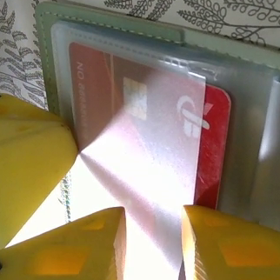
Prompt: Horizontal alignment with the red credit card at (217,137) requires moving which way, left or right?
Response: Right.

